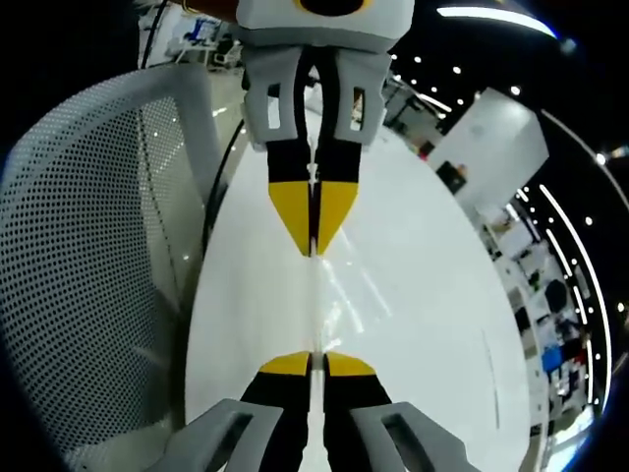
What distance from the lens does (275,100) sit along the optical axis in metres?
0.093

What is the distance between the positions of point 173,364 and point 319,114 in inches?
32.40

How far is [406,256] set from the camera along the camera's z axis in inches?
13.74

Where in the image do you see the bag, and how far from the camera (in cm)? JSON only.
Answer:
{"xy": [324, 295], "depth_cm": 22.0}

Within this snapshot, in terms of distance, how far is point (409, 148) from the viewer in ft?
4.255

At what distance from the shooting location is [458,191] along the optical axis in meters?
2.006

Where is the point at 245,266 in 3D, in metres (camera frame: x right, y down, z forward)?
(-0.068, 0.017, 0.194)

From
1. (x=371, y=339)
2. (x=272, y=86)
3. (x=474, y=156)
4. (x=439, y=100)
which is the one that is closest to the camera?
(x=272, y=86)

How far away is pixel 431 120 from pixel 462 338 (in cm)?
444.8

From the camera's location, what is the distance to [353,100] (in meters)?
0.092

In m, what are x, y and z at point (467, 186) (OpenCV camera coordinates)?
(1.807, -0.752, 1.903)

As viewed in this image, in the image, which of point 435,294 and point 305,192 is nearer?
point 305,192

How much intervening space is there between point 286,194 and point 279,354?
0.129 meters

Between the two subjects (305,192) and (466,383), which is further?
(466,383)

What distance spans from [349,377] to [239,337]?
10.9 centimetres

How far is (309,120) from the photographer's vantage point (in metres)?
0.562

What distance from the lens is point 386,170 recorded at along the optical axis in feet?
1.981

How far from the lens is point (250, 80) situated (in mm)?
83
